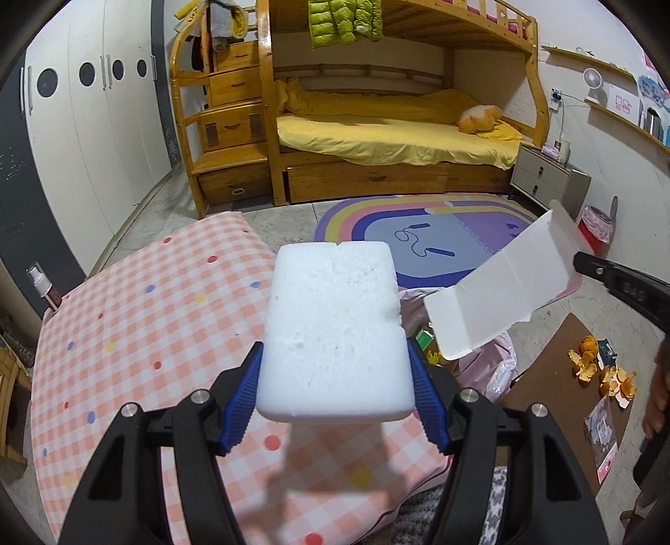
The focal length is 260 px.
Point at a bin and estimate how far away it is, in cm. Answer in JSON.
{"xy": [494, 361], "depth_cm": 38.9}
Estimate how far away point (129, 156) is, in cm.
118.7
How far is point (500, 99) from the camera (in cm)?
148.8
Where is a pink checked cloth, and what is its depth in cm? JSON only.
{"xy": [147, 314], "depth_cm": 24.9}
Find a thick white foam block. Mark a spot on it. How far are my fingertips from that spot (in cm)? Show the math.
Where the fingertips would meet: pixel (333, 350), depth ≈ 13.1 cm
Thick white foam block: pixel (335, 331), depth ≈ 11.2 cm
Forward = object depth - fingertip depth = 11.2 - 13.1 = -1.9 cm
Right of the fingertips ≈ 0.1 cm
Down from the fingertips ≈ -1.4 cm
Distance = √(forward² + right² + down²) = √((-1.9)² + 0.1² + (-1.4)²) = 2.4 cm
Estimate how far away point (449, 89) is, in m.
2.04
